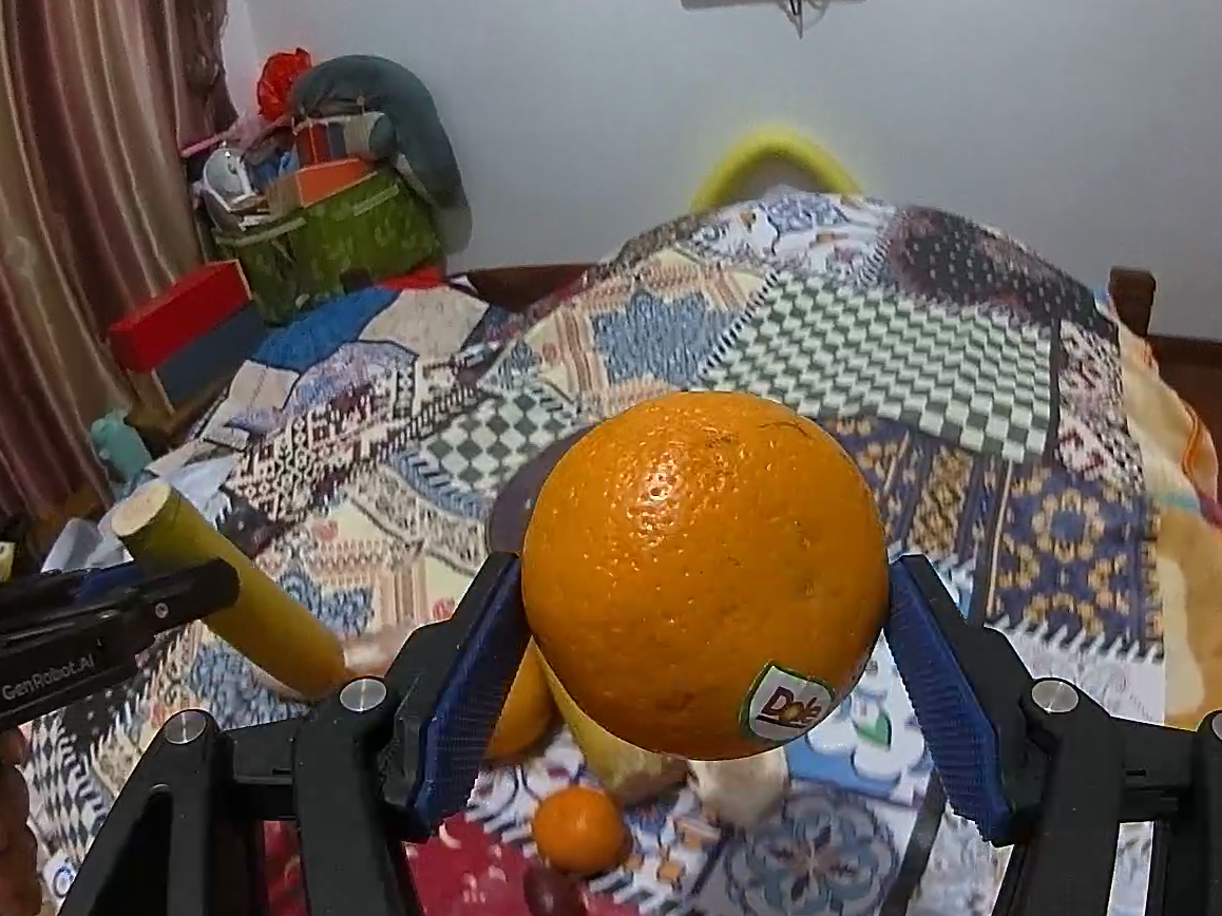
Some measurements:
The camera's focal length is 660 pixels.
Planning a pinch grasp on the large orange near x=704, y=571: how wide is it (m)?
around 0.060 metres

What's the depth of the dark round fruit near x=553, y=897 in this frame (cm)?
around 17.1 centimetres

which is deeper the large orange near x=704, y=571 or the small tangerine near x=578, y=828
the small tangerine

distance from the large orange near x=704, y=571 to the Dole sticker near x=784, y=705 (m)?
around 0.025 metres

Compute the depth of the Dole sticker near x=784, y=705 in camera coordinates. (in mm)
around 91 millimetres

